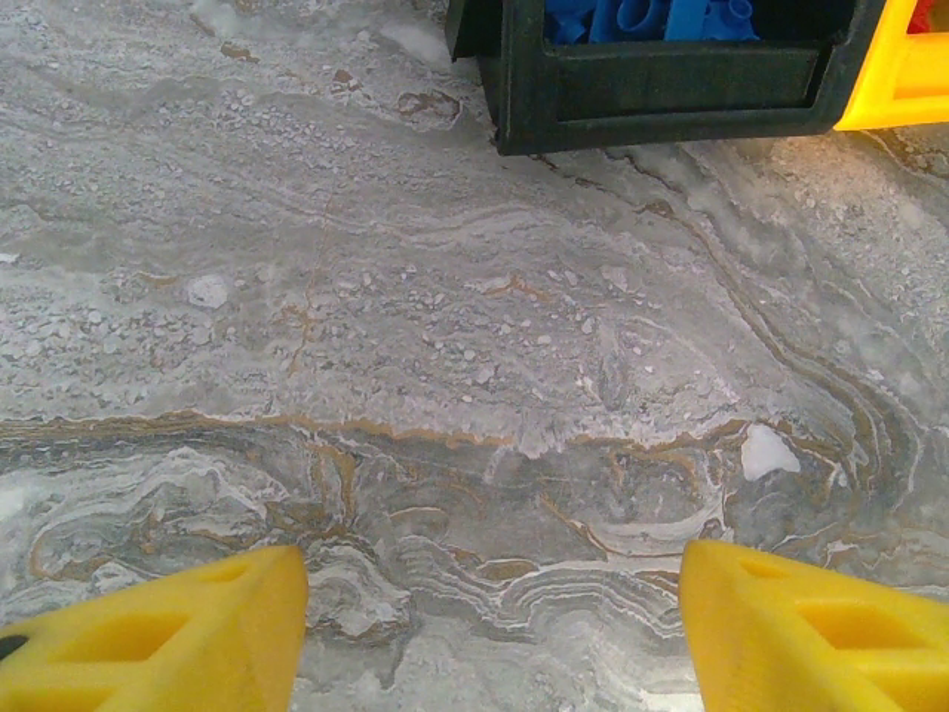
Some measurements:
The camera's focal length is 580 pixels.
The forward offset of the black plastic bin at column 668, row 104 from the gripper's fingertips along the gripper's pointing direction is 12.4 centimetres.
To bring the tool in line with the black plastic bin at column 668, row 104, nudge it right.
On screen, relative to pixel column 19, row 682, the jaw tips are higher.
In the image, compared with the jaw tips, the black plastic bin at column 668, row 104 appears higher.
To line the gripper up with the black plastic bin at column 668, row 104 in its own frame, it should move 5.4 centimetres right and 6.5 centimetres up.
